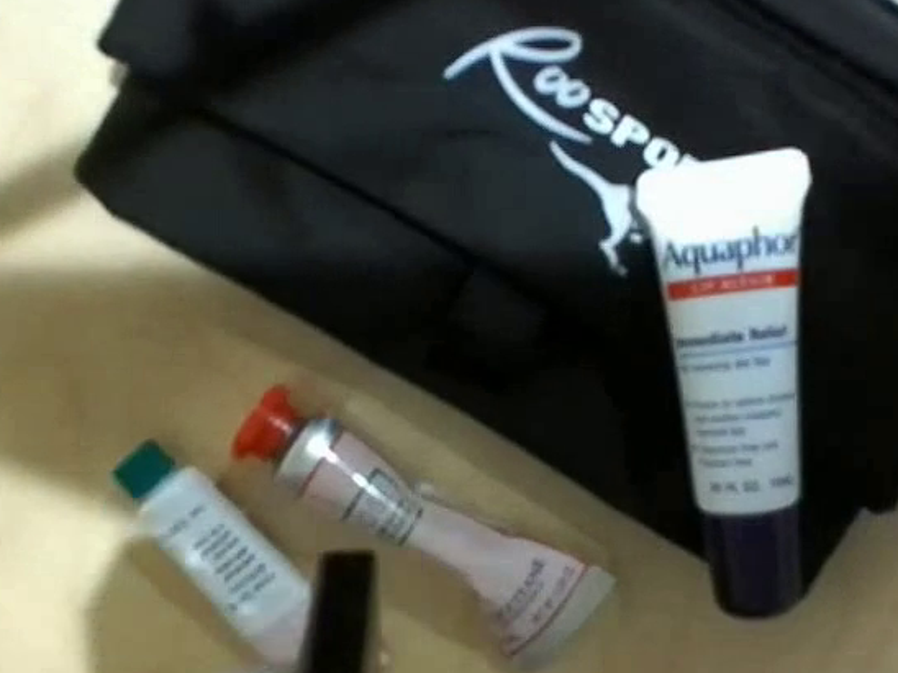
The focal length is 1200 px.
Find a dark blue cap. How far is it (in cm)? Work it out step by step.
Location: (749, 544)
Edge pixels: (709, 566), (801, 560)
Apparent size = √((801 - 709)² + (566 - 560)²) = 92 px
Actual size ≈ 1.6 cm
Distance from the camera = focal length × actual size / apparent size = 1200 × 1.6 / 92 = 20.9 cm
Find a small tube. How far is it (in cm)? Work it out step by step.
Location: (538, 588)
Edge pixels: (236, 434), (575, 629)
Apparent size = √((575 - 236)² + (629 - 434)²) = 391 px
Actual size ≈ 8.2 cm
Distance from the camera = focal length × actual size / apparent size = 1200 × 8.2 / 391 = 25.2 cm
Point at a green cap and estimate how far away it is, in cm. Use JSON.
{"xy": [145, 465], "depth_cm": 25.3}
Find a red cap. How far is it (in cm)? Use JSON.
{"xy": [269, 429], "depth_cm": 24.7}
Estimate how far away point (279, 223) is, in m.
0.24
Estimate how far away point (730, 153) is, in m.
0.21
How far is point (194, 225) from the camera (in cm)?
23.6
